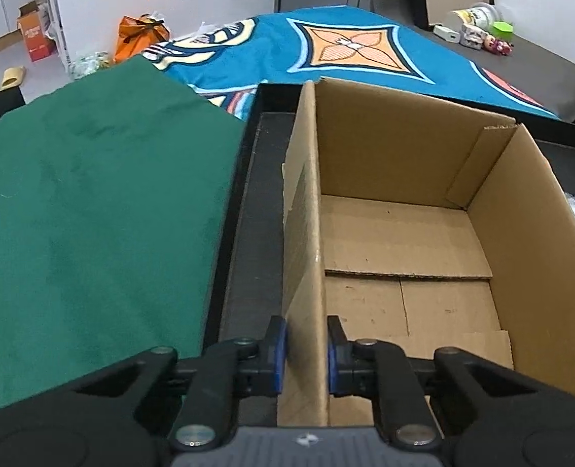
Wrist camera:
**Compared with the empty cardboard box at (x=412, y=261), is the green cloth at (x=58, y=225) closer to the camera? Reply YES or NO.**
NO

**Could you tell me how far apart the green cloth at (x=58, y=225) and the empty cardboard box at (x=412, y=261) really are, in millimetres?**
289

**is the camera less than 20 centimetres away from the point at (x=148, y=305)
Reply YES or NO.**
NO

